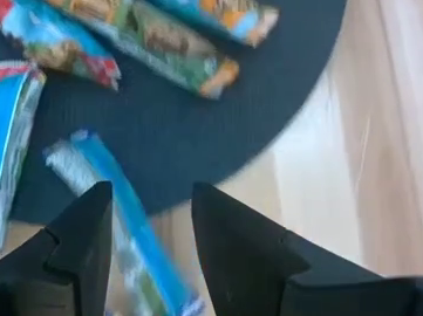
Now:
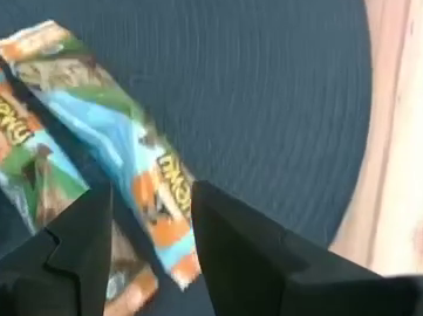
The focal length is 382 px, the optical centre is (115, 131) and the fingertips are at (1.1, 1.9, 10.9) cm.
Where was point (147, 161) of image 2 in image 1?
out of view
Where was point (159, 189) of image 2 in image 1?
out of view
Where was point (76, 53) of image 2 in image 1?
out of view
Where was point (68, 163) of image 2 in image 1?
[153, 7]
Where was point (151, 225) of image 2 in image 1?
[220, 19]
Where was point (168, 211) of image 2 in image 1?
[228, 6]
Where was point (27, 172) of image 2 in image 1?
[130, 19]
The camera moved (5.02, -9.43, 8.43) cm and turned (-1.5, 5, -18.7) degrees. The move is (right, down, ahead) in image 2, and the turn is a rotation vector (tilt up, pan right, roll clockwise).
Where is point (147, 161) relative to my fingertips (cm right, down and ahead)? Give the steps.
Match in image 1: out of view, so can't triangulate
Depth by eye ~ 16.0 cm
Right of the camera = (x - centre x) * depth / focal length = (147 - 115) * 16.0 / 382 = 1.3 cm
Down from the camera = (y - centre y) * depth / focal length = (161 - 131) * 16.0 / 382 = 1.3 cm
Offset = (right, down, depth) - fingertips = (1.3, 1.3, 16.0) - (1.1, 1.9, 10.9) = (0.2, -0.6, 5.1) cm
Is that point where the fingertips would close? no
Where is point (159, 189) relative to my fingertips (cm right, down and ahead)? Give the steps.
Match in image 1: out of view, so can't triangulate
Depth by eye ~ 15.8 cm
Right of the camera = (x - centre x) * depth / focal length = (159 - 115) * 15.8 / 382 = 1.8 cm
Down from the camera = (y - centre y) * depth / focal length = (189 - 131) * 15.8 / 382 = 2.4 cm
Offset = (right, down, depth) - fingertips = (1.8, 2.4, 15.8) - (1.1, 1.9, 10.9) = (0.7, 0.5, 4.9) cm
Is that point where the fingertips would close? no
